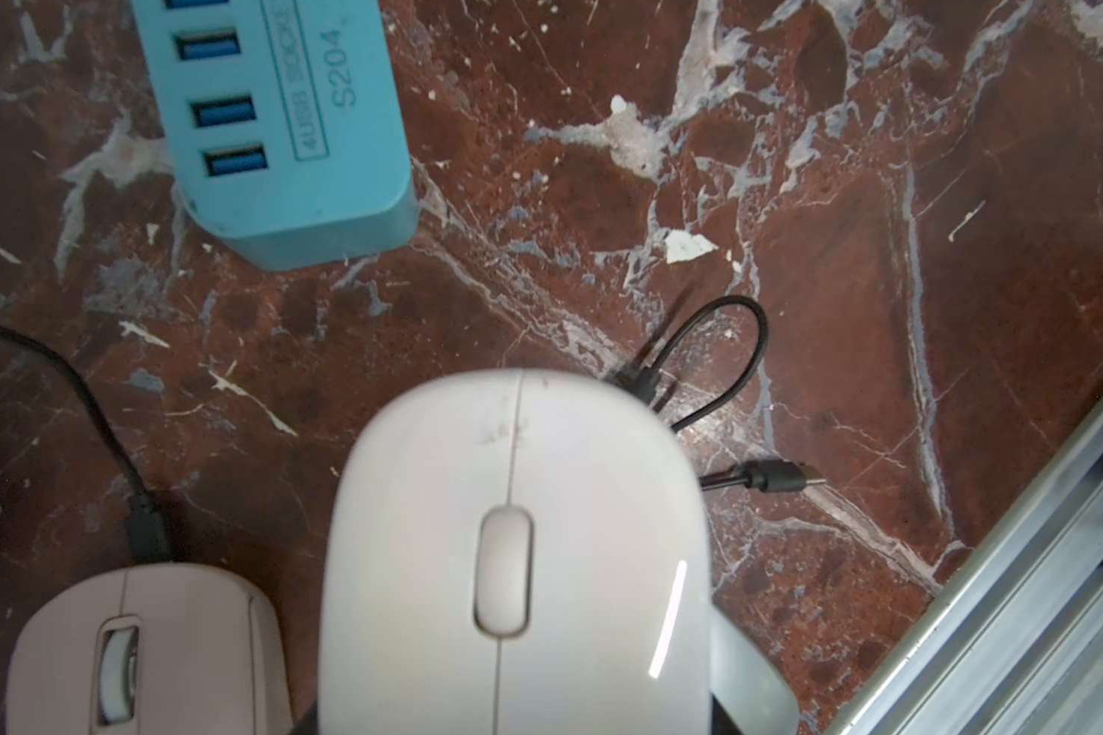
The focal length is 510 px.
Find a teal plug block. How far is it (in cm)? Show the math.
Pixel: (268, 63)
Endpoints: (166, 134), (395, 87)
Size in pixels = √((395 − 166)² + (134 − 87)²) = 234 px
Actual size ≈ 4.9 cm
Distance = focal length × actual size / size in pixels = 510 × 4.9 / 234 = 10.7 cm
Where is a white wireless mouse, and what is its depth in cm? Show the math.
Pixel: (513, 697)
Endpoints: (321, 624), (709, 624)
Size in pixels = 709 − 321 = 388 px
Actual size ≈ 5.5 cm
Distance = focal length × actual size / size in pixels = 510 × 5.5 / 388 = 7.2 cm
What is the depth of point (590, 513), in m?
0.069
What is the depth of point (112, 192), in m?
0.132
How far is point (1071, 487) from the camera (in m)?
0.185
